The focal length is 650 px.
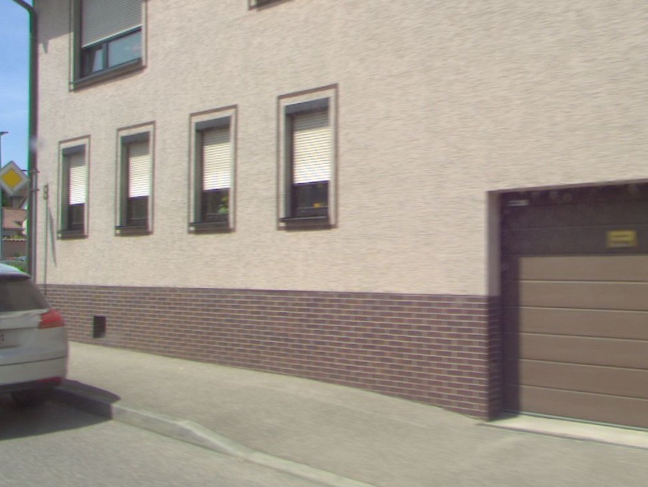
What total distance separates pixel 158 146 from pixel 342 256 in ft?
12.8

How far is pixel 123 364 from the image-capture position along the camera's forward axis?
8984 mm

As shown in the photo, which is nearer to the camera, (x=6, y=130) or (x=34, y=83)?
(x=34, y=83)

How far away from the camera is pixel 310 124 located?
801 cm

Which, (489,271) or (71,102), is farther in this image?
(71,102)

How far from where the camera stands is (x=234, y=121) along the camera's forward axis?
28.8ft

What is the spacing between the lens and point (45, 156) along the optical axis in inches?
486

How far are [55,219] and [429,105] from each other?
25.4 feet

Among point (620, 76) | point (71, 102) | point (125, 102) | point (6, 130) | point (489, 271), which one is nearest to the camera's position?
point (620, 76)

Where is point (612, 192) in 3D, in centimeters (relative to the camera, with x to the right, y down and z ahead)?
(258, -43, 548)

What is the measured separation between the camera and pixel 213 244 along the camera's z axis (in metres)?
9.03

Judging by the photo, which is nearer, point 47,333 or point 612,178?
point 612,178

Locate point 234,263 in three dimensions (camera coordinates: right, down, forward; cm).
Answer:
(-111, 24, 872)

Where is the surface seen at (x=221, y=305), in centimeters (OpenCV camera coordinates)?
(-130, 77, 886)

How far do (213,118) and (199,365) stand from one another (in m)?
3.15

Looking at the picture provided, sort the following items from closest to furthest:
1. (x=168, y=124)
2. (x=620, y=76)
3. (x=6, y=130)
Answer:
1. (x=620, y=76)
2. (x=168, y=124)
3. (x=6, y=130)

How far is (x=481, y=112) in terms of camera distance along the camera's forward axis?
244 inches

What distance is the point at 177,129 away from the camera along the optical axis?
9675mm

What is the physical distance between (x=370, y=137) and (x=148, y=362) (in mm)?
4290

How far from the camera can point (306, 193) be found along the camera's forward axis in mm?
8422

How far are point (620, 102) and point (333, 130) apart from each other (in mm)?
3374

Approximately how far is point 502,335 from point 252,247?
356 cm

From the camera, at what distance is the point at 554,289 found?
5.97 meters
